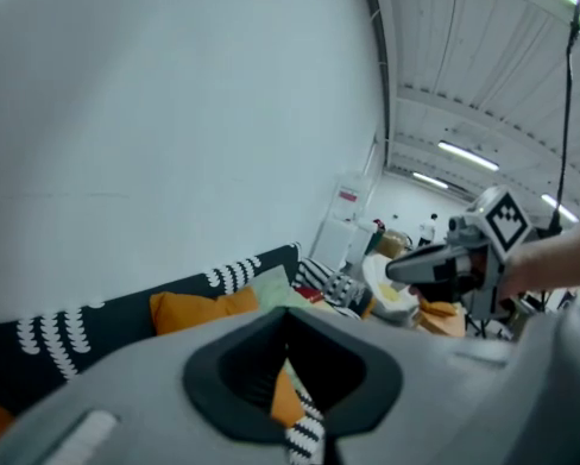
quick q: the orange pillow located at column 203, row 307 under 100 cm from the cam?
Yes
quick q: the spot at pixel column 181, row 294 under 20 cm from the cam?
No
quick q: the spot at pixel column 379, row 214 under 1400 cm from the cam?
Yes
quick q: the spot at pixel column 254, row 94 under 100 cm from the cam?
Yes
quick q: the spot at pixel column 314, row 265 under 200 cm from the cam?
Yes
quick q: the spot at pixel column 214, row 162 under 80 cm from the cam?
Yes
